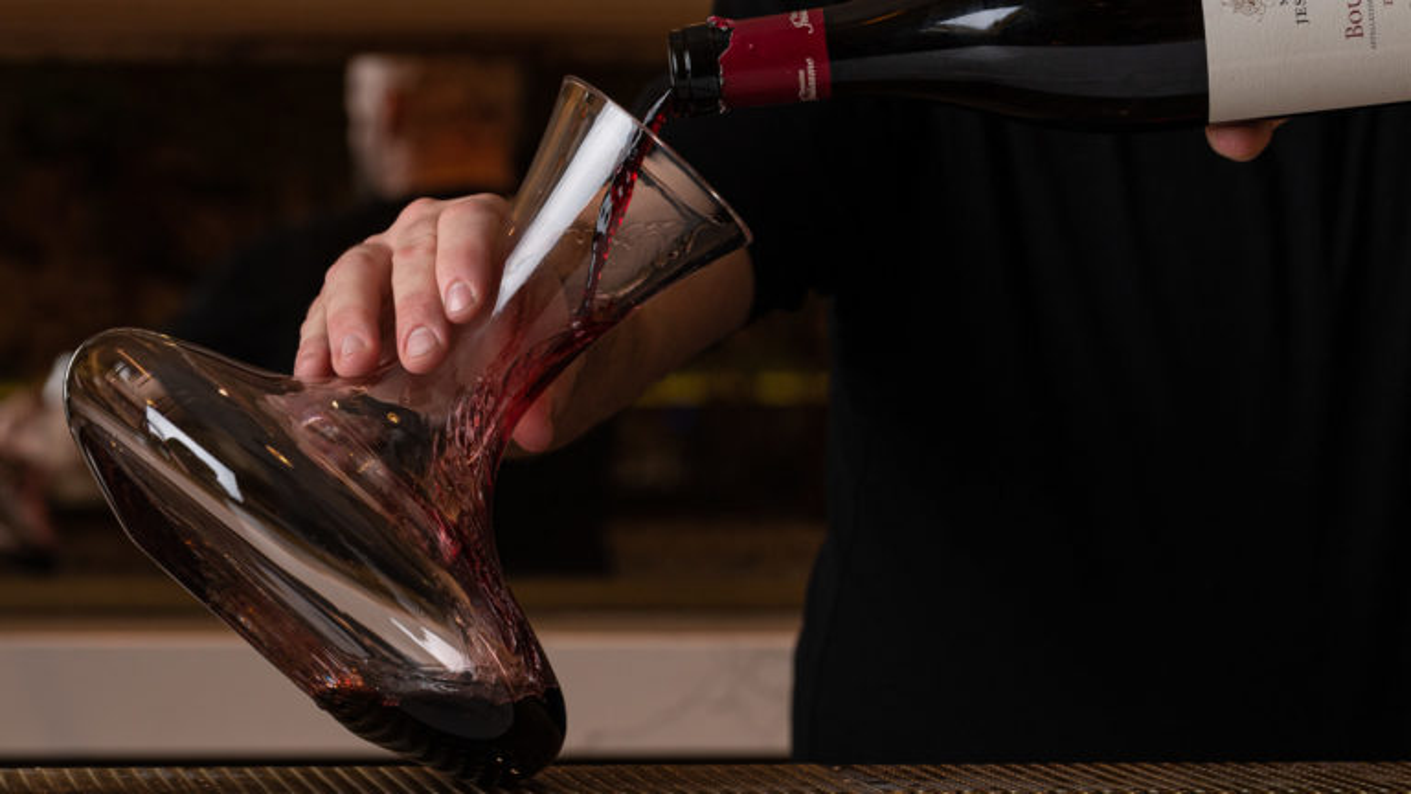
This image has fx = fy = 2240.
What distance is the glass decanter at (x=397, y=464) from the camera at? 77.6 cm.
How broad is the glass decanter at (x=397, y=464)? 22.0 cm.
